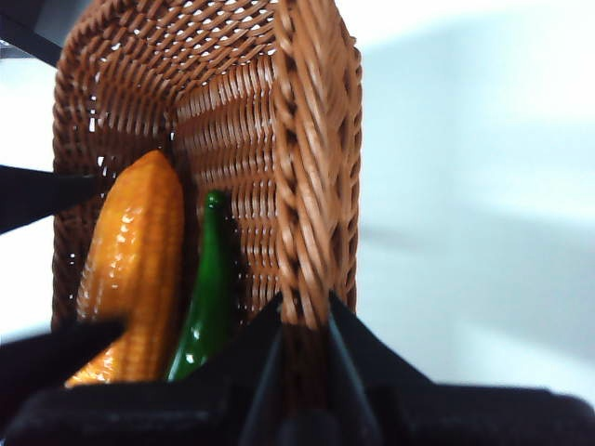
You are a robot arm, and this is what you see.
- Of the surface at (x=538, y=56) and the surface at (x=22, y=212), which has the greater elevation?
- The surface at (x=22, y=212).
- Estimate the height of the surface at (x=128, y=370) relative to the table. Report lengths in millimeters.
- 134 mm.
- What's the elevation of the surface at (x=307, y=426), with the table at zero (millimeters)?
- 187 mm.
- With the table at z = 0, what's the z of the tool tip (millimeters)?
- 156 mm.
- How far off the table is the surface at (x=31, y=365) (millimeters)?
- 180 mm.
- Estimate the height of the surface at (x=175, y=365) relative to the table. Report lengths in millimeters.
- 123 mm.
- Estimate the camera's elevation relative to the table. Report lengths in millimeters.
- 267 mm.
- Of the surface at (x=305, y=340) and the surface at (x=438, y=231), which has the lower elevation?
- The surface at (x=438, y=231).
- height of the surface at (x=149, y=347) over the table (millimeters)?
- 127 mm.
